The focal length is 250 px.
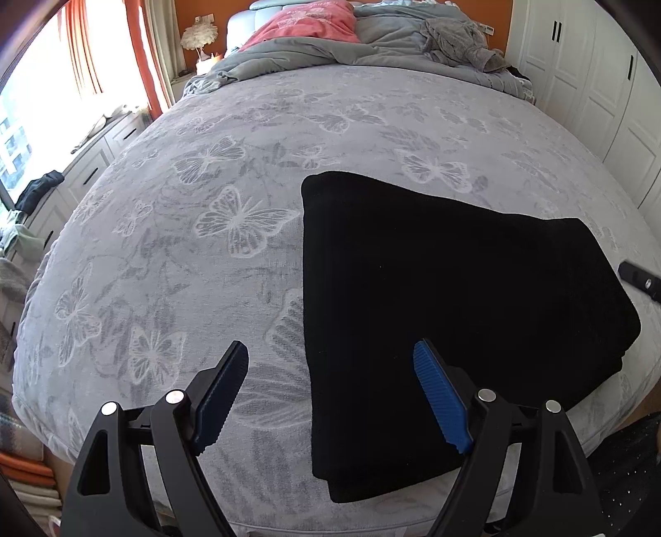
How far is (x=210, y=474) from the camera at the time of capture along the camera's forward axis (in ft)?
0.41

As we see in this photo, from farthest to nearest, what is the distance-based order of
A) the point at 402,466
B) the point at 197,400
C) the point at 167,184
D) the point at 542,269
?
1. the point at 167,184
2. the point at 542,269
3. the point at 402,466
4. the point at 197,400

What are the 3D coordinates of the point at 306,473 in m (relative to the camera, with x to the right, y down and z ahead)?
(-0.017, 0.131, 0.133)

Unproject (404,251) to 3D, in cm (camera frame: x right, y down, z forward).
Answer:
(5.3, -1.9, 18.2)

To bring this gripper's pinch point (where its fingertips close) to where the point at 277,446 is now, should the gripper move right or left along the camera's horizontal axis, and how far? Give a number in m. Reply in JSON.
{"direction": "left", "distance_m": 0.037}

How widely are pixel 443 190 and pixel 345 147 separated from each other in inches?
6.14

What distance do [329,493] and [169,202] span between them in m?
0.37

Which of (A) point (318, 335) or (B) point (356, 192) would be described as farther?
(B) point (356, 192)

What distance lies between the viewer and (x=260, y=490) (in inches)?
4.87

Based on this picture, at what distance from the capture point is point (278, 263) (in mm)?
227

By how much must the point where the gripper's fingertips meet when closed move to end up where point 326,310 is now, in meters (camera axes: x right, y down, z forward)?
(-0.003, -0.013, 0.033)

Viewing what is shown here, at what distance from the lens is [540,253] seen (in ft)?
0.60

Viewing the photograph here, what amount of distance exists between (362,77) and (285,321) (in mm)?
850

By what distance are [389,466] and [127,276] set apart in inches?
11.97

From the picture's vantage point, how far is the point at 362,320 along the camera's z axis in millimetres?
159

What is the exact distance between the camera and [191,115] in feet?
1.65

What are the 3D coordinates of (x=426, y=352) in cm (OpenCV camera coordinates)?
(4.1, 3.3, 10.3)

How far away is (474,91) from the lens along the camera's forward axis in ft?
2.31

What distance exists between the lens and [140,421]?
0.184 ft

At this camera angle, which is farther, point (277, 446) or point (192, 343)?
point (192, 343)

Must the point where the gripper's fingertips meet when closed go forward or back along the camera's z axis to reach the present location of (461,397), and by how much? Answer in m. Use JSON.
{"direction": "back", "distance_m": 0.059}

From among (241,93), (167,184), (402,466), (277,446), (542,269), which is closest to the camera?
(402,466)

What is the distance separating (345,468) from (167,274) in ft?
0.76

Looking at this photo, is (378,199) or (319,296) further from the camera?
(378,199)

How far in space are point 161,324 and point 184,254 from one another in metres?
0.08

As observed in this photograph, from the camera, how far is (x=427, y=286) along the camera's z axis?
0.558ft

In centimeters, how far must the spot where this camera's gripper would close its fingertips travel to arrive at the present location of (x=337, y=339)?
2.4
